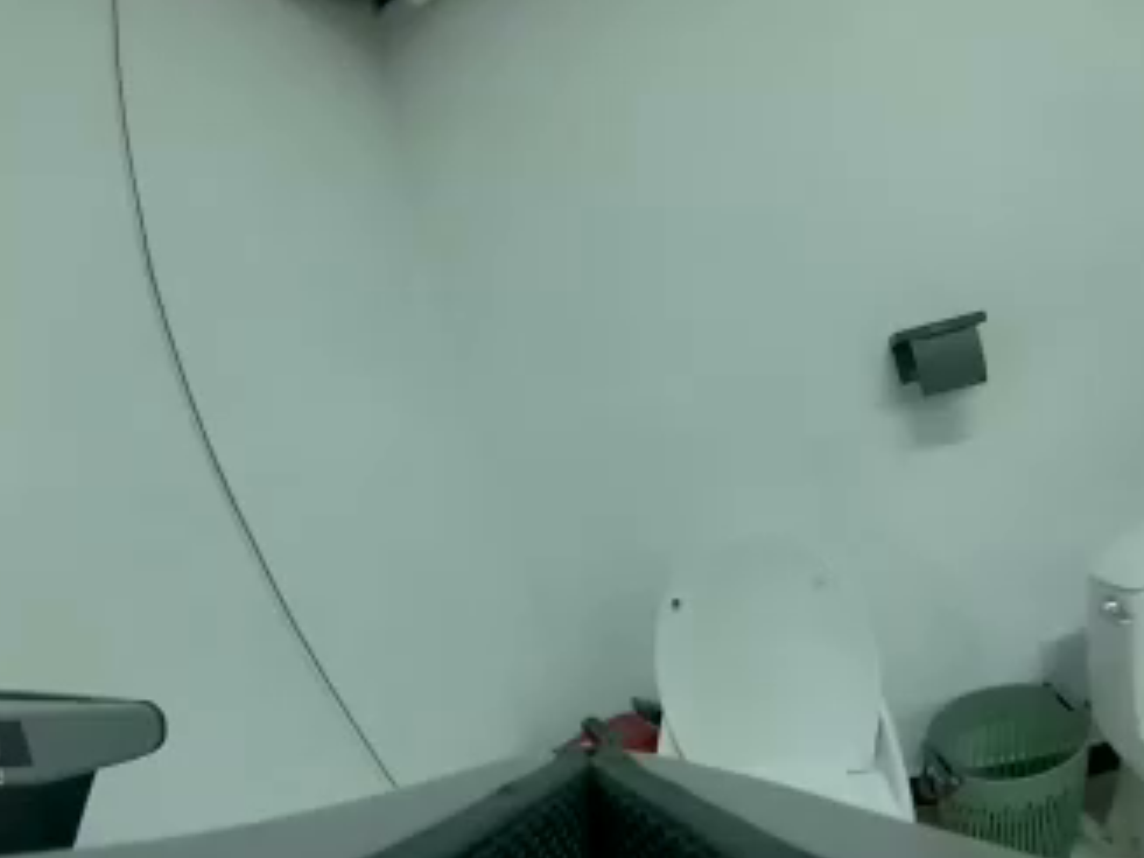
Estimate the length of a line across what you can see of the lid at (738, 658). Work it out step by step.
Physical span ≈ 37.7 cm
Opposite edges: (655, 658), (876, 658)
Span in pixels = 876 − 655 = 221 px
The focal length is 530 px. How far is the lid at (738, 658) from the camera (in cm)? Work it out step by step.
Distance = focal length × physical span / span in pixels = 530 × 37.7 / 221 = 90.4 cm
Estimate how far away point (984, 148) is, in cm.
84.8
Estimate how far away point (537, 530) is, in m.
1.42
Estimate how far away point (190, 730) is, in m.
0.63
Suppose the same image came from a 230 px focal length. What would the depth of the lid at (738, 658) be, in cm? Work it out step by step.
Distance = focal length × physical span / span in pixels = 230 × 37.7 / 221 = 39.2 cm
